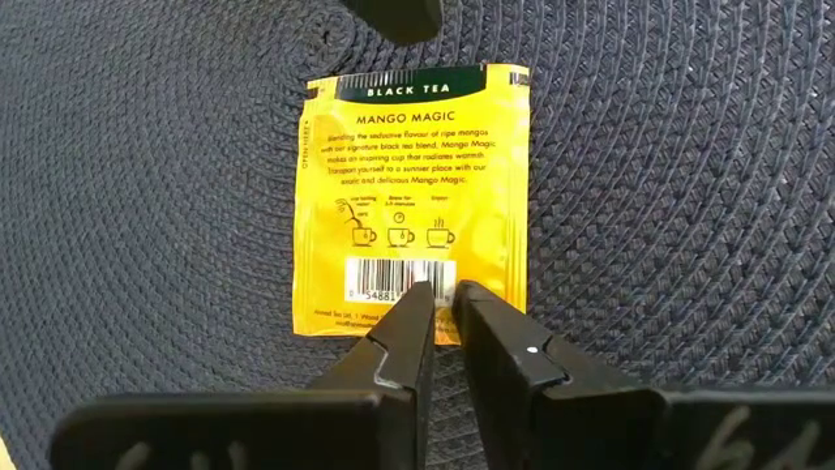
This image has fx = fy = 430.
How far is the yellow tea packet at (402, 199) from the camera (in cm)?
11.3
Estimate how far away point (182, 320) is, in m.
0.13
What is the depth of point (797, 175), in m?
0.08
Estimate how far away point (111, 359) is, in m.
0.14
